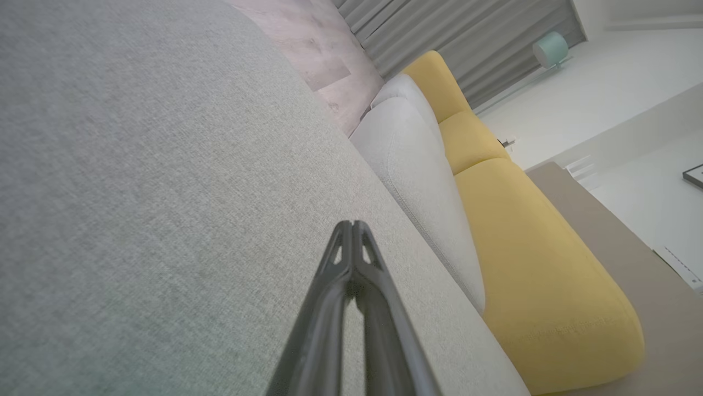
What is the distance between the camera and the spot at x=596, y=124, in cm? 163.2 centimeters
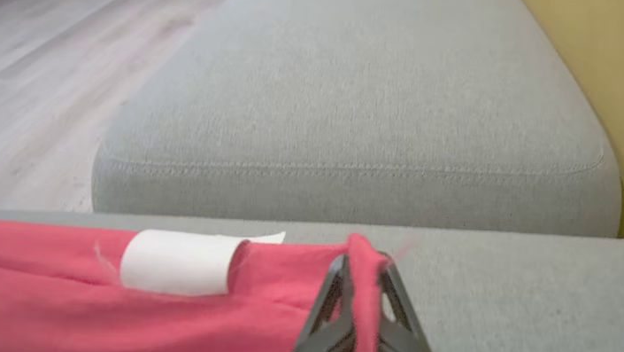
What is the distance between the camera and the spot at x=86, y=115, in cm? 128.1 centimeters
